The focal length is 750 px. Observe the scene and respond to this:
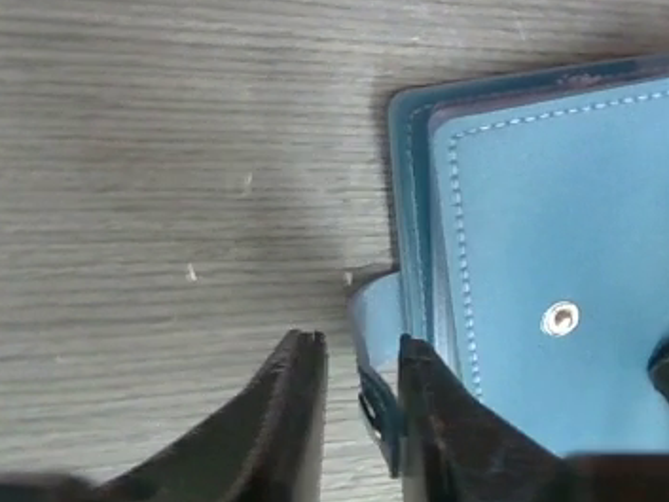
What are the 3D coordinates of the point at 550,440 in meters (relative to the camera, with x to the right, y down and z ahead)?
(0.052, 0.045, 0.175)

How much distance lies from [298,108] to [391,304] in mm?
50

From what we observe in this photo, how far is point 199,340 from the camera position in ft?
0.54

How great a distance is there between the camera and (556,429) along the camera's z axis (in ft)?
0.57

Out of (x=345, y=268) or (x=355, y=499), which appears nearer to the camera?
(x=345, y=268)

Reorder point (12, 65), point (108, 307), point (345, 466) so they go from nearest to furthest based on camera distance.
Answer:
point (12, 65) → point (108, 307) → point (345, 466)

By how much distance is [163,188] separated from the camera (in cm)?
15.1

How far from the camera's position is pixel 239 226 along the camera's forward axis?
0.16 metres

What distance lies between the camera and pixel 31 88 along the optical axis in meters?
0.14

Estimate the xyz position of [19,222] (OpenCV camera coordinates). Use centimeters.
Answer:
(-6.0, -0.5, 14.6)

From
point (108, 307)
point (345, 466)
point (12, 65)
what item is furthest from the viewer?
point (345, 466)

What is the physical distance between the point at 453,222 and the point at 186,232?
0.179ft

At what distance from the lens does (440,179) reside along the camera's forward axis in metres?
0.14

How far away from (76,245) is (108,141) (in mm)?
22

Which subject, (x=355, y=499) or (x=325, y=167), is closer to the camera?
(x=325, y=167)

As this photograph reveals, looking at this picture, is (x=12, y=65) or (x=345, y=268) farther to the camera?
(x=345, y=268)

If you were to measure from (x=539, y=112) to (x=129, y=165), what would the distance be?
0.264 ft

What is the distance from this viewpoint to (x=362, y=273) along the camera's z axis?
169 millimetres

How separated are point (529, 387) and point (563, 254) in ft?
0.11

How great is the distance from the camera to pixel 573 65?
0.531 feet

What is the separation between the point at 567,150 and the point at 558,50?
0.03 m

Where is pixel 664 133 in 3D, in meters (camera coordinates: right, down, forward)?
(0.069, -0.024, 0.151)

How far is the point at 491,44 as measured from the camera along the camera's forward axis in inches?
6.20
